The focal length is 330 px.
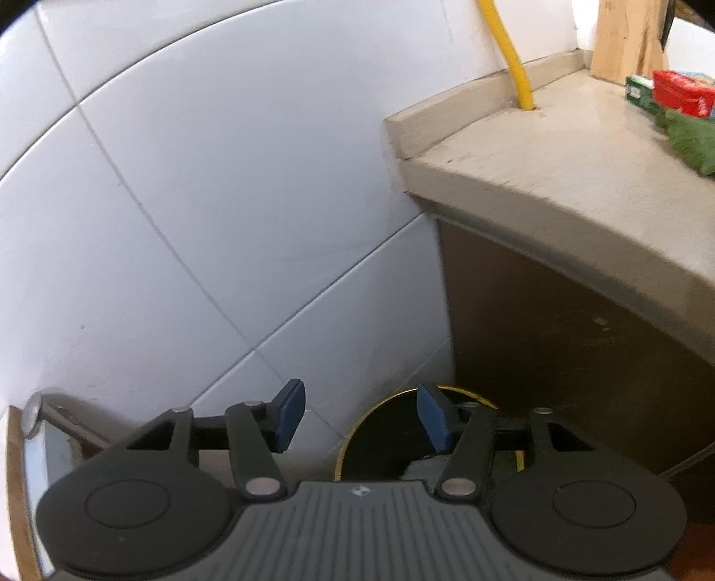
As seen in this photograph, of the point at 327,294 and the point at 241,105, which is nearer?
the point at 241,105

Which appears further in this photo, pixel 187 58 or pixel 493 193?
pixel 493 193

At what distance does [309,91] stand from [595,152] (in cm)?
24.7

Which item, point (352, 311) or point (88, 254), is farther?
point (352, 311)

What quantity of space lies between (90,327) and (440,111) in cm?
34.8

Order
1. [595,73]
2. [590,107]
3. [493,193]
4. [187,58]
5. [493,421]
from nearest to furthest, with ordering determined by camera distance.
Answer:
[493,421] → [187,58] → [493,193] → [590,107] → [595,73]

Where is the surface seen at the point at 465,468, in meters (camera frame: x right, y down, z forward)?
(0.023, 0.035, 0.065)

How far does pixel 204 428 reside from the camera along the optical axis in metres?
0.09

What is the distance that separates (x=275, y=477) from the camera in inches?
2.42

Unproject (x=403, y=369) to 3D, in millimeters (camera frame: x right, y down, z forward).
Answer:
(63, 84, 472)

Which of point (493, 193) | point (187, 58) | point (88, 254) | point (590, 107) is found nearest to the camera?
point (187, 58)

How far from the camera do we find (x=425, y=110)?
0.26 metres

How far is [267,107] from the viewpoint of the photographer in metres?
0.19

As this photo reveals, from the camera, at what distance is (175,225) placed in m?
0.20

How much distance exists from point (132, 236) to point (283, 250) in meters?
0.12

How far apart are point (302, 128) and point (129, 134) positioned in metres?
0.12

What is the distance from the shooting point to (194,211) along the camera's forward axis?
199 millimetres

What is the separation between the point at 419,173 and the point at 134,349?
28.1cm

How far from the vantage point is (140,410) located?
0.23 m

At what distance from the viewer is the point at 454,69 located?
0.882 ft

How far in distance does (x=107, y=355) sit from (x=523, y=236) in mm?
349

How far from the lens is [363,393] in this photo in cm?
43.7

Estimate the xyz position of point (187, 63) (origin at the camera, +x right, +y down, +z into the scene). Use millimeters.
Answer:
(-106, -153, 142)
